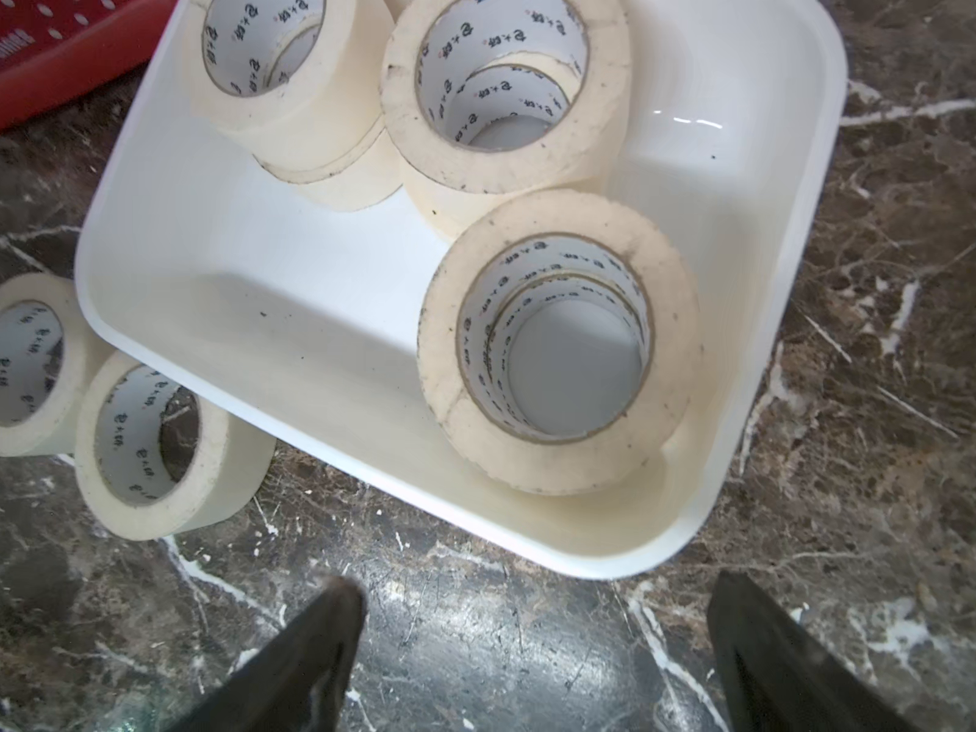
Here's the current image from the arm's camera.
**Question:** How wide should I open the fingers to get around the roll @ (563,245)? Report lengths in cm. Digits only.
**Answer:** 11.4

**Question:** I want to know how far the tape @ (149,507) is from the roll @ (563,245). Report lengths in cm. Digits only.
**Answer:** 27.9

